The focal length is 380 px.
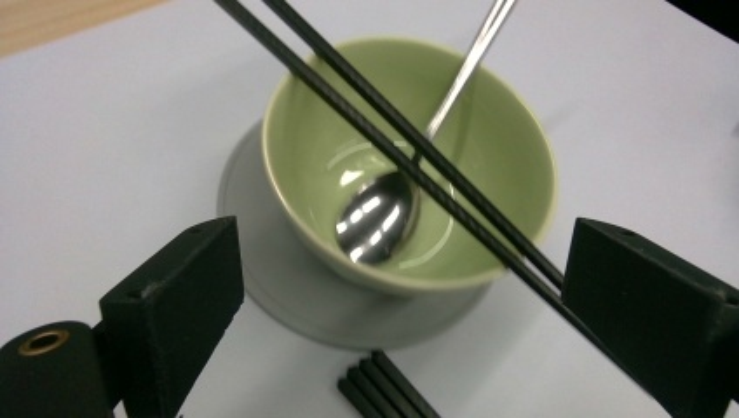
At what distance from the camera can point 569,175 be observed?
251mm

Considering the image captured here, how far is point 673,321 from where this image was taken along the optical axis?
0.219ft

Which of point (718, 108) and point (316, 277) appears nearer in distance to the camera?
point (316, 277)

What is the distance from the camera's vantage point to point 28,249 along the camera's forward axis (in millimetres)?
174

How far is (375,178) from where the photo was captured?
0.19 meters

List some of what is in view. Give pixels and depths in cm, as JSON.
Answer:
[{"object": "metal spoon", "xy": [375, 218], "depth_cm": 17.3}]

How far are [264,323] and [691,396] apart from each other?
0.15m

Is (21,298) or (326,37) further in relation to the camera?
(326,37)

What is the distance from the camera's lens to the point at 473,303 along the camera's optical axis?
0.640 feet

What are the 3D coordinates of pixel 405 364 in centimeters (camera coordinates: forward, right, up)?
(17.8, 1.8, -7.4)

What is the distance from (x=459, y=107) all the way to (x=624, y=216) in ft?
0.46

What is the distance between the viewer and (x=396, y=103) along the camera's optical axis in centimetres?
20.1

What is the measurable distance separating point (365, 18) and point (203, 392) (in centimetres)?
26.9

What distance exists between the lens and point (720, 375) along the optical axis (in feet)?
0.20

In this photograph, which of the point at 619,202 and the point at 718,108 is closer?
the point at 619,202

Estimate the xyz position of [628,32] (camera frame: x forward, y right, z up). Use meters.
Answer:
(0.343, 0.239, 0.162)

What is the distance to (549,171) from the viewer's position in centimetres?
15.9

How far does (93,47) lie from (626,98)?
15.10 inches
